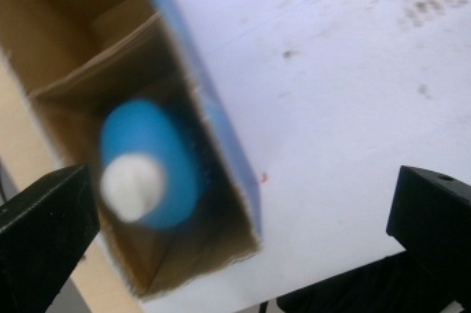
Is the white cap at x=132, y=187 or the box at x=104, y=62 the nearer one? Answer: the white cap
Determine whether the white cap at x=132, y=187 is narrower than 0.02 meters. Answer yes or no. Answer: no
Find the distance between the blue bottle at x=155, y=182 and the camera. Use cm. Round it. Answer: approx. 15 centimeters
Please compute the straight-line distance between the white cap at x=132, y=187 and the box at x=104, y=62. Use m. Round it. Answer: approx. 0.08 meters
